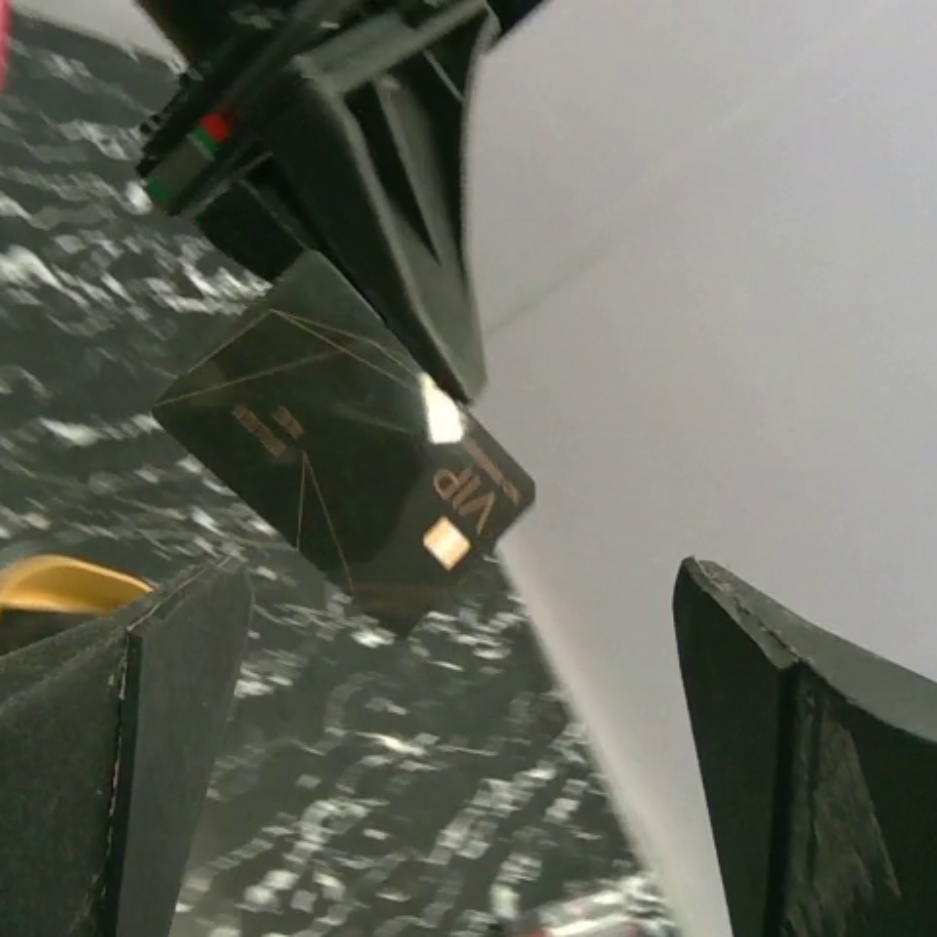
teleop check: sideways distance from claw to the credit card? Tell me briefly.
Probably 0.036 meters to the left.
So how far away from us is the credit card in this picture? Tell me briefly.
Around 0.199 meters.
